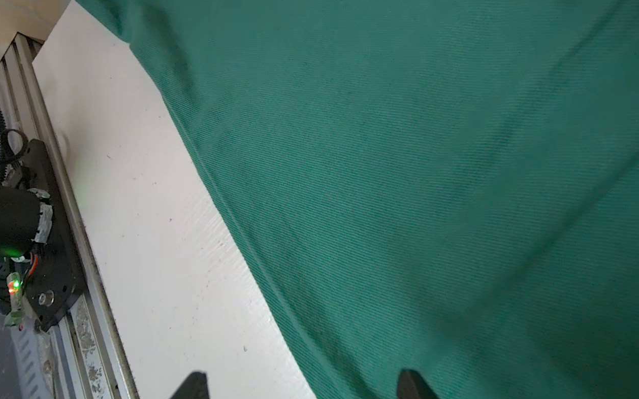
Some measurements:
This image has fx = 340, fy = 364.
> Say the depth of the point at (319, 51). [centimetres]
22.4cm
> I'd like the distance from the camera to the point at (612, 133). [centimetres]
15.1cm
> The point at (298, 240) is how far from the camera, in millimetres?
205mm
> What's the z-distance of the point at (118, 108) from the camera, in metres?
0.320m
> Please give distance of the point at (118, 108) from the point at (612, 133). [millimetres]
365mm
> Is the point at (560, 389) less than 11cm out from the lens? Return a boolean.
False
